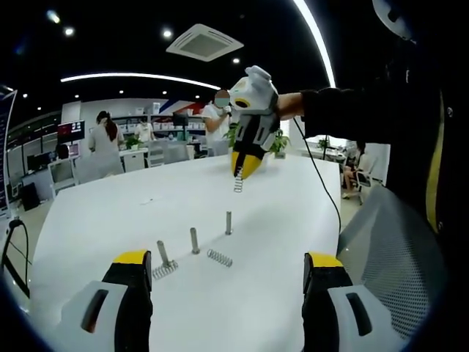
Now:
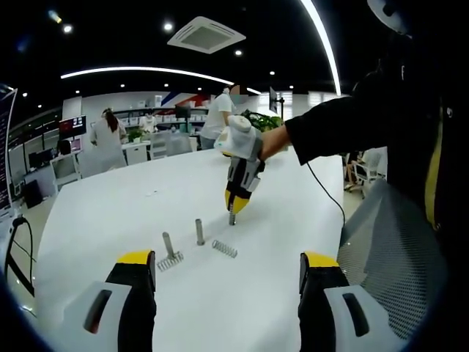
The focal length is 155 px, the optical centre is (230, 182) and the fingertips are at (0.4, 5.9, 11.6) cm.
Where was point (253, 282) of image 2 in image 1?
[250, 291]
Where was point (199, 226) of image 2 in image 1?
[194, 235]
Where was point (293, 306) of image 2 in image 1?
[294, 312]
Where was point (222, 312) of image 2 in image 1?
[217, 320]
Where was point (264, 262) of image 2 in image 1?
[261, 271]
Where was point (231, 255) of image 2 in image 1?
[227, 264]
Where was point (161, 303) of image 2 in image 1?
[157, 308]
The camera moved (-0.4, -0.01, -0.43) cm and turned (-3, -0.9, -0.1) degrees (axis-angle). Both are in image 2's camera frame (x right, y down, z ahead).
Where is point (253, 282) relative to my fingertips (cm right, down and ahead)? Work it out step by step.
In image 1: (250, 291)
Lens distortion: too large to triangulate
Depth ≈ 21.1 cm
Right of the camera ≈ 3.8 cm
Down from the camera ≈ 16.2 cm
From the fingertips = (right, down, depth) - fingertips = (3.8, 16.2, 21.1) - (0.4, 5.9, 11.6) = (3.4, 10.3, 9.5) cm
Is that point where the fingertips would close? no
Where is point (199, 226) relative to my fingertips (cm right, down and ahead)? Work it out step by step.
In image 1: (194, 235)
Lens distortion: small
Without the rotation = (194, 235) rotated by (3, 0.9, 0.1) degrees = (197, 226)
Disparity in x = 197 - 199 = -2 px, too small to triangulate
Depth ≈ 28.2 cm
Right of the camera ≈ -5.8 cm
Down from the camera ≈ 8.5 cm
From the fingertips = (right, down, depth) - fingertips = (-5.8, 8.5, 28.2) - (0.4, 5.9, 11.6) = (-6.2, 2.6, 16.6) cm
Is that point where the fingertips would close? no
